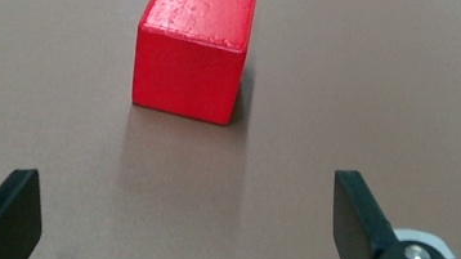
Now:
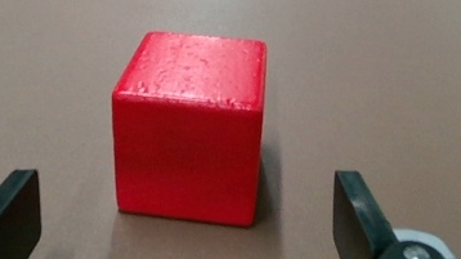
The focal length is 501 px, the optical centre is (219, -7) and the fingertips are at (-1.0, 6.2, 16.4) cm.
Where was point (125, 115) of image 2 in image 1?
[145, 41]
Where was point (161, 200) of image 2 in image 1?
[164, 101]
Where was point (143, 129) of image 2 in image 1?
[158, 52]
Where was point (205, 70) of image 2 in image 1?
[207, 12]
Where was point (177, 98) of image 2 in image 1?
[185, 34]
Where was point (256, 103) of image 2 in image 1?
[243, 46]
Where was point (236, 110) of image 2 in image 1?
[227, 49]
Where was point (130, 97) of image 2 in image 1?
[151, 28]
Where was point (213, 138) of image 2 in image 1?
[208, 66]
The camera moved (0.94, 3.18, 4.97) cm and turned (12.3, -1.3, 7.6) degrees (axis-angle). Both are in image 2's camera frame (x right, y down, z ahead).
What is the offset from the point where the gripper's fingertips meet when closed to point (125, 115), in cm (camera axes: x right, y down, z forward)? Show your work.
Match in image 1: (145, 41)
Lens distortion: small
With the camera's turn undone = (145, 41) rotated by (-12.3, 1.3, -7.6) degrees = (168, 162)
Parallax in y = 162 - 115 = 47 px
Pixels from centre = 162 - (-7) = 169 px
Depth = (focal length · move down - pixels from centre · move ahead) / parallax = (501 · 3.18 - 169 · 4.97) / 47 = (1593.18 - 839.93) / 47 = 753.25 / 47 = 16.0 cm
Right of the camera = (x - centre x) · depth / focal length = (125 - 219) · 16.0 / 501 = -3.0 cm
Down from the camera = (y - centre y) · depth / focal length = (115 - (-7)) · 16.0 / 501 = 3.9 cm
From the fingertips = (right, down, depth) - fingertips = (-3.0, 3.9, 16.0) - (-1.0, 6.2, 16.4) = (-2.0, -2.3, -0.4) cm
Between the fingers? no
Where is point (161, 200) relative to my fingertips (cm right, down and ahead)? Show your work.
Match in image 1: (164, 101)
Lens distortion: small
With the camera's turn undone = (164, 101) rotated by (-12.3, 1.3, -7.6) degrees = (195, 227)
Parallax in x = 195 - 161 = 34 px
Pixels from centre = 195 - 219 = -24 px
Depth = (focal length · move right - pixels from centre · move ahead) / parallax = (501 · 0.94 - (-24) · 4.97) / 34 = (470.94 - (-119.28)) / 34 = 590.22 / 34 = 17.4 cm
Right of the camera = (x - centre x) · depth / focal length = (161 - 219) · 17.4 / 501 = -2.0 cm
Down from the camera = (y - centre y) · depth / focal length = (200 - (-7)) · 17.4 / 501 = 7.2 cm
From the fingertips = (right, down, depth) - fingertips = (-2.0, 7.2, 17.4) - (-1.0, 6.2, 16.4) = (-1.0, 1.0, 1.0) cm
Between the fingers? maybe
